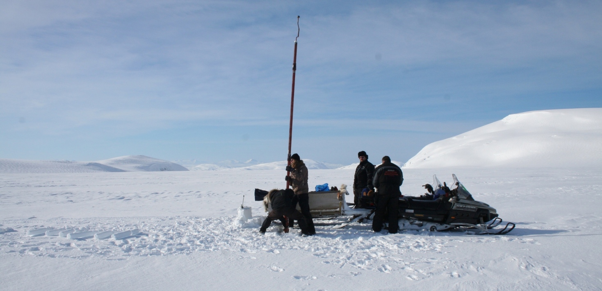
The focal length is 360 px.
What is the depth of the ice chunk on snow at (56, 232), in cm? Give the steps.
Edge pixels: (45, 232), (65, 230)
True size ≈ 37.6 cm
Size in the image = √((65 − 45)² + (232 − 230)²) = 20 px
Distance = focal length × true size / size in the image = 360 × 37.6 / 20 = 676.8 cm
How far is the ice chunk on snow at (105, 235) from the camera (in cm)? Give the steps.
Edge pixels: (94, 236), (114, 231)
True size ≈ 37.6 cm
Size in the image = √((114 − 94)² + (236 − 231)²) = 21 px
Distance = focal length × true size / size in the image = 360 × 37.6 / 21 = 644.6 cm
